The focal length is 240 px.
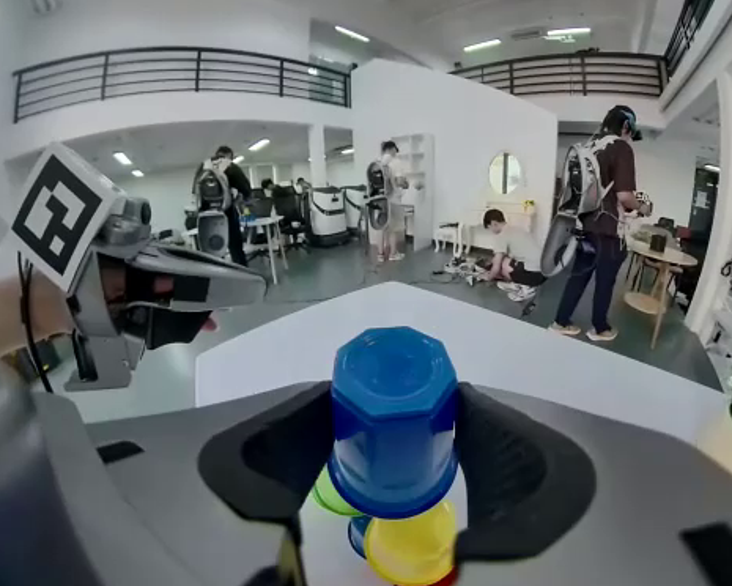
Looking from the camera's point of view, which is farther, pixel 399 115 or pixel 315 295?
pixel 399 115

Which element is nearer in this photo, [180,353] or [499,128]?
[180,353]

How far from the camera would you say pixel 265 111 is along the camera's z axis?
3.514m

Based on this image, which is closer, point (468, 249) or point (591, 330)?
point (591, 330)

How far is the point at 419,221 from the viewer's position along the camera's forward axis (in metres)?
3.857

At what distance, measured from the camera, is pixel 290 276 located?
329.8cm

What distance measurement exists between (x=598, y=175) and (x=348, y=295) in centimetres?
164.9

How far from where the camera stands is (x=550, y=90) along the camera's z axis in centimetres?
271.8

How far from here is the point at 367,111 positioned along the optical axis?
4072mm

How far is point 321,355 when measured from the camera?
0.503 m

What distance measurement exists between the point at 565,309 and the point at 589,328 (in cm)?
36.2

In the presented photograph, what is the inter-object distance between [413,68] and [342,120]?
1943 mm

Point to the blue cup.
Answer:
(394, 416)

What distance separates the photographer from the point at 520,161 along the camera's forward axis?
101.66 inches

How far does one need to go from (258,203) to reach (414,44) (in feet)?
22.676

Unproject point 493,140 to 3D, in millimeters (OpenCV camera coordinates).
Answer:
(1813, -2180, 2725)

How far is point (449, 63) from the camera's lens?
18.115 ft

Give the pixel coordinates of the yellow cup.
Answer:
(410,547)

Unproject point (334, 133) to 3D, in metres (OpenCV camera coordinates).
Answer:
(-0.813, -3.669, 4.828)
